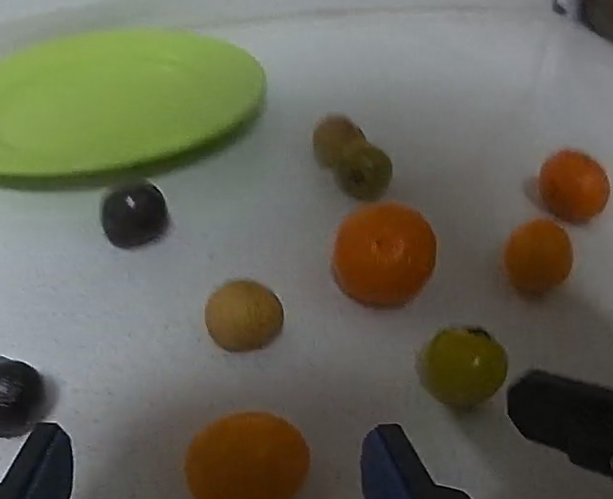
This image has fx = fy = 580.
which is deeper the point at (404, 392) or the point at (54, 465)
The point at (404, 392).

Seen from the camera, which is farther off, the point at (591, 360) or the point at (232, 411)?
The point at (591, 360).

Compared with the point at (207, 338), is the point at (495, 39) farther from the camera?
Yes.

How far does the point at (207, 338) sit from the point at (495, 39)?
About 0.487 m.

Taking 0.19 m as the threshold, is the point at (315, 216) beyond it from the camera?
Yes.

